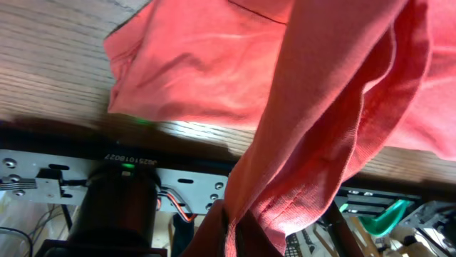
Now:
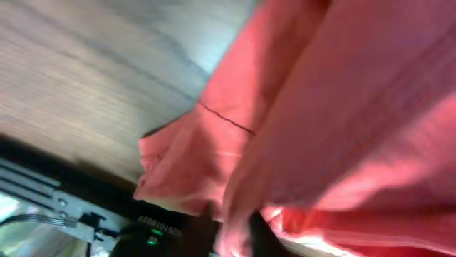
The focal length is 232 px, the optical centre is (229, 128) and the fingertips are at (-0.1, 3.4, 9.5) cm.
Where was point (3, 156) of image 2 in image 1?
out of view
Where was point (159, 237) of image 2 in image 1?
[132, 169]
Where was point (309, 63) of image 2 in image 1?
out of view
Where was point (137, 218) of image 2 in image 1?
[103, 157]
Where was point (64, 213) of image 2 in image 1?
[15, 175]
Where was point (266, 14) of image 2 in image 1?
out of view
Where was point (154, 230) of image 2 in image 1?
[124, 164]
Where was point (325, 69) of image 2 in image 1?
out of view
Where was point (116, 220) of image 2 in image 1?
[80, 166]
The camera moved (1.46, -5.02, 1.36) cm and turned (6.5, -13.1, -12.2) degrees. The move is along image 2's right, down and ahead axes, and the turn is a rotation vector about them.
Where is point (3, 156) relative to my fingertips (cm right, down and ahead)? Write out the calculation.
Same point in image 1: out of view, so can't triangulate
Depth ~ 21.3 cm
Right of the camera ~ -21.0 cm
Down from the camera ~ 2.6 cm
Offset = (right, down, depth) - fingertips = (-21.0, 2.6, 21.3) - (-0.1, 3.4, 9.5) = (-20.9, -0.8, 11.8) cm
If I closed now, would that point be between the fingertips? no
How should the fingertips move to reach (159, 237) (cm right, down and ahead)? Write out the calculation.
Same point in image 1: (132, 169)
Lens distortion: small
With the camera's turn undone = (132, 169) rotated by (-6.5, 13.1, 12.2) degrees = (179, 178)
Parallax in y = 178 - 237 = -59 px
Pixels from centre = 178 - 128 = 50 px
Depth = (focal length * move down - pixels from centre * move ahead) / parallax = (232 * (-5.02) - 50 * 1.36) / (-59) = (-1164.64 - 68) / (-59) = -1232.64 / (-59) = 20.9 cm
Right of the camera = (x - centre x) * depth / focal length = (159 - 229) * 20.9 / 232 = -6.3 cm
Down from the camera = (y - centre y) * depth / focal length = (237 - 128) * 20.9 / 232 = 9.8 cm
Offset = (right, down, depth) - fingertips = (-6.3, 9.8, 20.9) - (-0.1, 3.4, 9.5) = (-6.2, 6.4, 11.4) cm
If I closed now, would that point be between the fingertips? no
